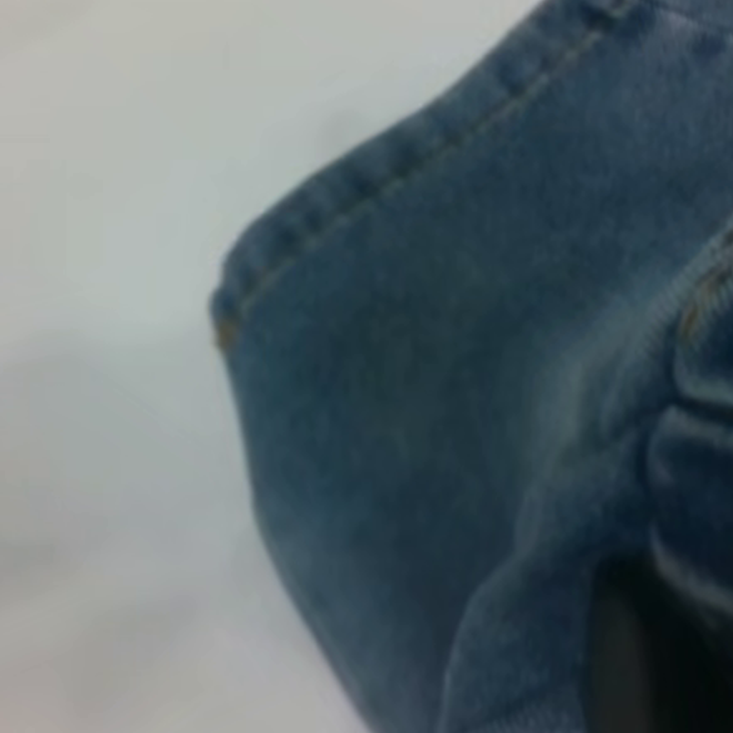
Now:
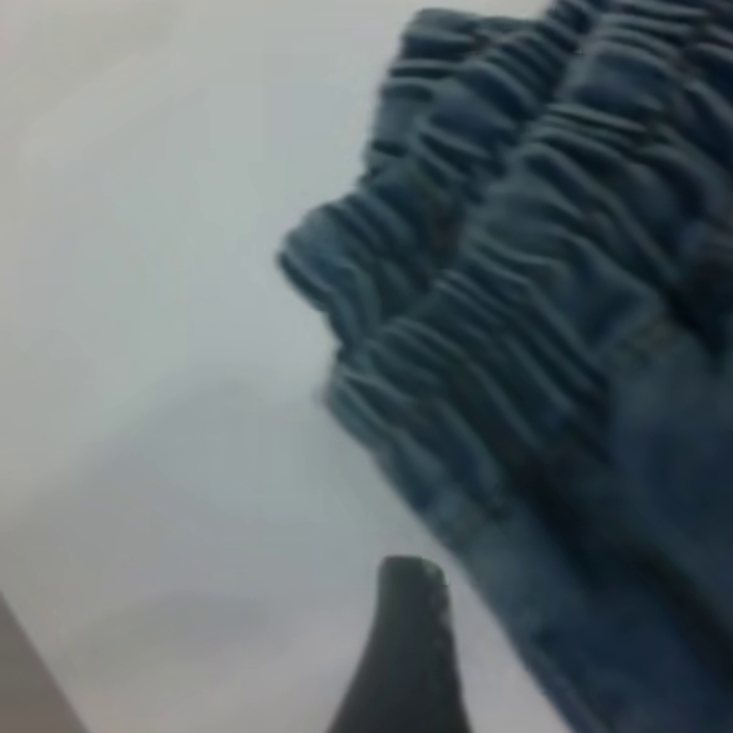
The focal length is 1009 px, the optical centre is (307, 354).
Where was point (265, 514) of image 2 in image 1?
[74, 444]
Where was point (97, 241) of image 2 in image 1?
out of view
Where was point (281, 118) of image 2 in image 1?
[145, 110]
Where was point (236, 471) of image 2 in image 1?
[55, 406]
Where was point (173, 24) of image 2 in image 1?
[64, 27]
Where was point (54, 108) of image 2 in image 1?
out of view
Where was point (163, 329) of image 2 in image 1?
[10, 283]
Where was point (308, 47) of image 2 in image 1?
[176, 54]
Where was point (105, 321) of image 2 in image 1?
out of view
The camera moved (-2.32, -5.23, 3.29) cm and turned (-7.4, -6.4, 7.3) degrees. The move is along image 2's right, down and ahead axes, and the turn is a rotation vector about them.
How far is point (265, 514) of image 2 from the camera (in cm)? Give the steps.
Match in image 1: (74, 444)
Lens distortion: small
Corrected for the turn = (74, 444) rotated by (7.4, 6.4, -7.3) degrees = (196, 334)
Shift in y = 334 - 514 = -180 px
Pixels from centre = 334 - 354 = -20 px
Depth = (focal length * move down - pixels from centre * move ahead) / shift = (1009 * (-5.23) - (-20) * 3.29) / (-180) = (-5277.07 - (-65.8)) / (-180) = -5211.27 / (-180) = 29.0 cm
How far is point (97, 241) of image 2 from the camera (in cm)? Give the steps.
Match in image 1: out of view, so can't triangulate
Estimated depth ~ 35.4 cm
